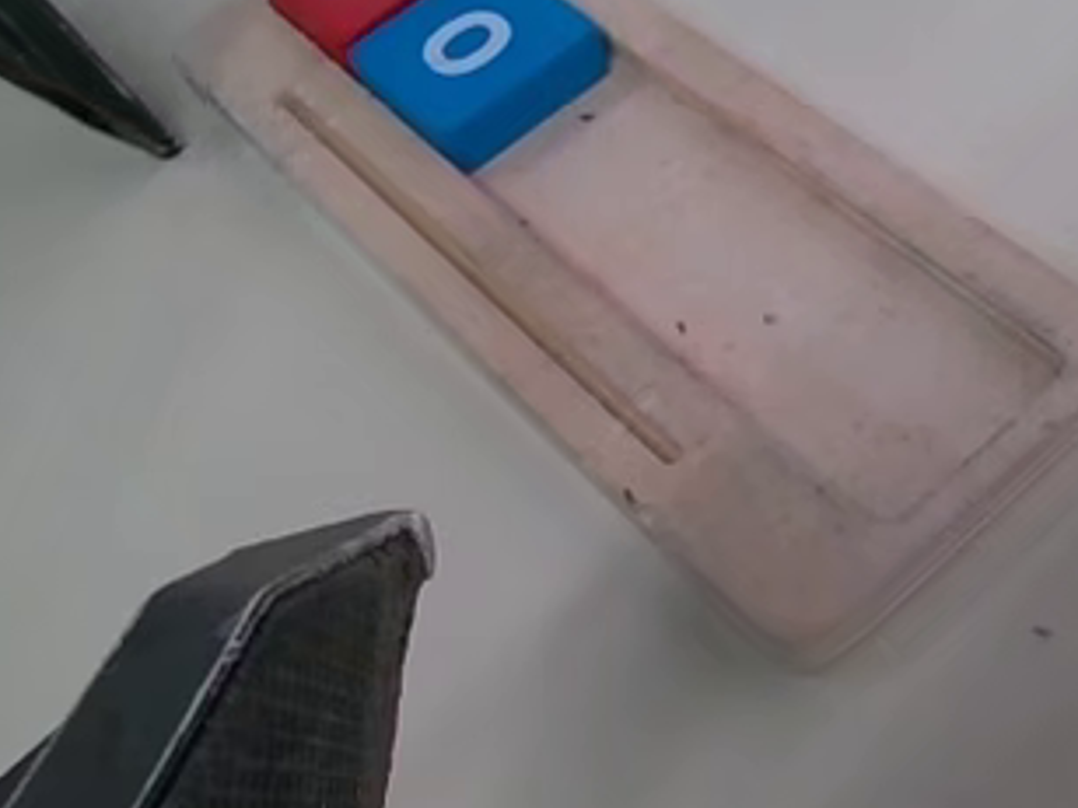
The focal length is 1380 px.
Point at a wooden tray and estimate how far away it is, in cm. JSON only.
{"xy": [817, 372], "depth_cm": 17.3}
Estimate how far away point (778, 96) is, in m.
0.197
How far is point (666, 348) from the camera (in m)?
0.179
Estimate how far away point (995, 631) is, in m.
0.149
